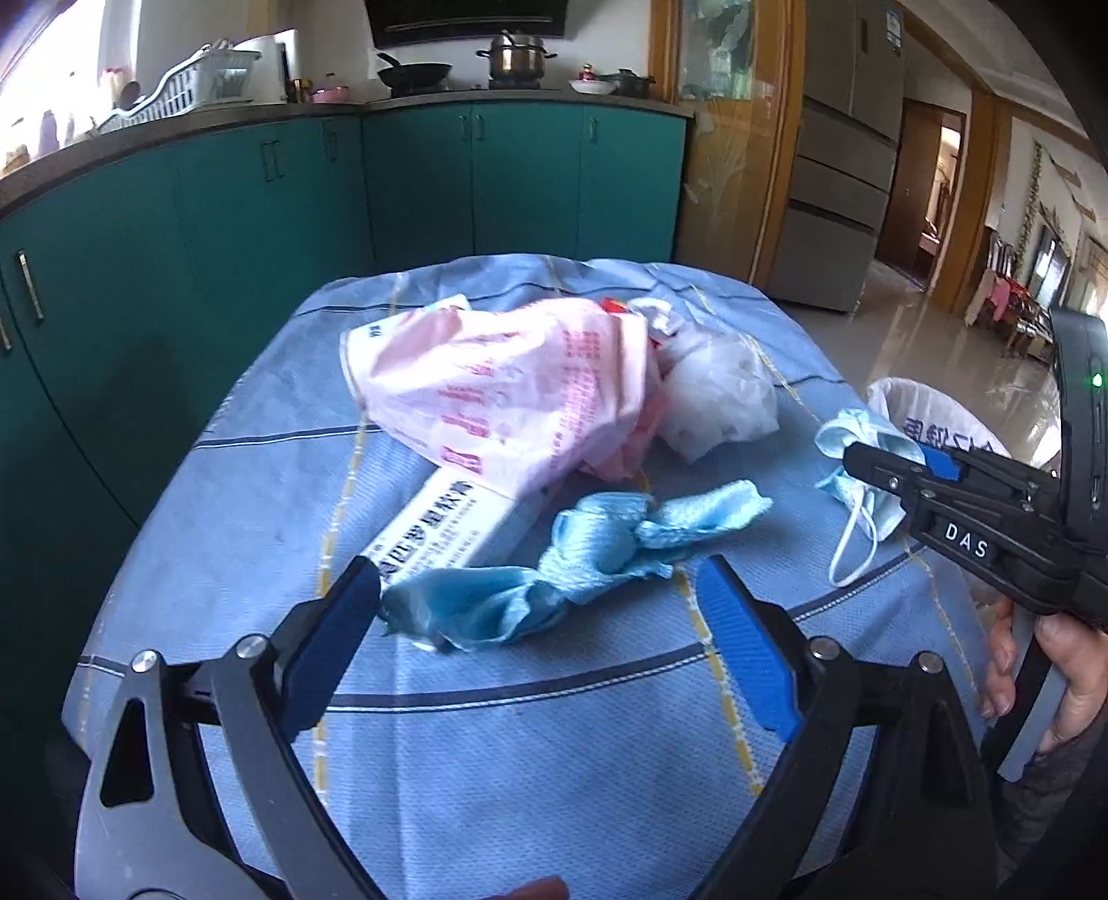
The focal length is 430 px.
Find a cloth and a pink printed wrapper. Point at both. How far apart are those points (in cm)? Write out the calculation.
Cloth: pixel (609, 542), depth ≈ 15.9 cm
Pink printed wrapper: pixel (517, 398), depth ≈ 15.8 cm
Gap across the image ≈ 6.5 cm
Depth gap = 15.9 - 15.8 = 0.1 cm
Distance = √(gap across the image² + depth gap²) = √(6.5² + 0.1²) = 6.5 cm
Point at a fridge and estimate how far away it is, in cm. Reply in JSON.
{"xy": [844, 163], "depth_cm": 114.6}
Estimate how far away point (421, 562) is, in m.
0.15
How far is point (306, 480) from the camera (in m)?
0.21
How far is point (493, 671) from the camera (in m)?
0.14
